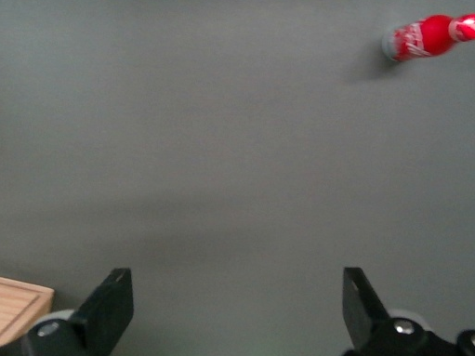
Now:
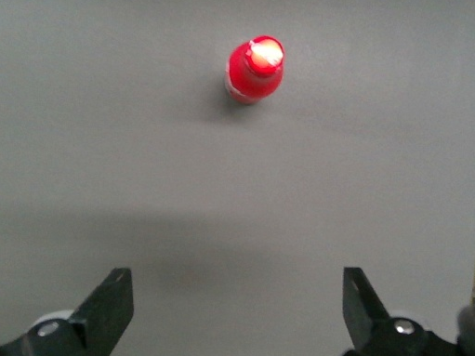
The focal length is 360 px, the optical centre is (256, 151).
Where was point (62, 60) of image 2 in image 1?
[266, 53]
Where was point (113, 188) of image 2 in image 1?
[313, 141]
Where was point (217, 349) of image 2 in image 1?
[396, 246]
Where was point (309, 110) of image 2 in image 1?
[448, 58]
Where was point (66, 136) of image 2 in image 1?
[275, 108]
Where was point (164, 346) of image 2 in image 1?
[359, 248]
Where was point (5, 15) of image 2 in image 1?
[222, 27]
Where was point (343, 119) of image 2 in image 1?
out of view
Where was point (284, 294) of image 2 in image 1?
[441, 199]
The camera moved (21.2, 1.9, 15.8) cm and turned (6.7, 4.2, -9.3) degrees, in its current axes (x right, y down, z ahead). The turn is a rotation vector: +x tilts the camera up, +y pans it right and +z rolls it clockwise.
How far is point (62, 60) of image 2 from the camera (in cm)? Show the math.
Same point in image 1: (266, 53)
Lens distortion: small
Without the rotation = (266, 53) rotated by (-6.7, -4.2, 9.3) degrees = (252, 98)
Shift in x = 252 - 62 = 190 px
Pixels from centre = 252 - 256 = -4 px
Depth = (focal length * move right - pixels from centre * move ahead) / shift = (360 * 21.2 - (-4) * 15.8) / 190 = (7632 - (-63.2)) / 190 = 7695.2 / 190 = 40.5 cm
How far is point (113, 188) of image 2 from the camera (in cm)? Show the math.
Same point in image 1: (313, 141)
Lens distortion: small
Without the rotation = (313, 141) rotated by (-6.7, -4.2, 9.3) degrees = (284, 190)
Shift in x = 284 - 113 = 171 px
Pixels from centre = 284 - 256 = 28 px
Depth = (focal length * move right - pixels from centre * move ahead) / shift = (360 * 21.2 - 28 * 15.8) / 171 = (7632 - 442.4) / 171 = 7189.6 / 171 = 42.0 cm
